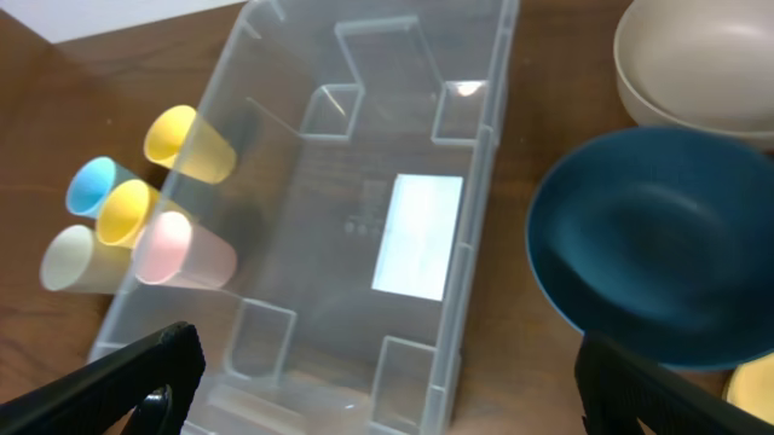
Q1. Please say whether the pink cup is too wide for gripper fingers that open to 4.4 centimeters.
A1. Yes

Q2. Does the white bowl at (694, 44) appear to the left or to the right of the container at (353, 104) in the frame?
A2. Right

Q3. Compared with the dark blue bowl at (651, 221), which side is the pink cup on in the image, left or right?
A3. Left

Q4. Answer farther or closer: relative to the camera, which way must the container at (353, 104) move to reach the dark blue bowl at (651, 221)?
A4. Closer

Q5. Moving the dark blue bowl at (651, 221) toward the white bowl at (694, 44): up or down, as seen in the picture?
A5. Up

Q6. Which way in the image, up or down, should the robot move the pink cup to put it at the white bowl at (694, 44)?
A6. Up

Q7. Toward the dark blue bowl at (651, 221), does the container at (353, 104) need to move up or down in the image?
A7. Down

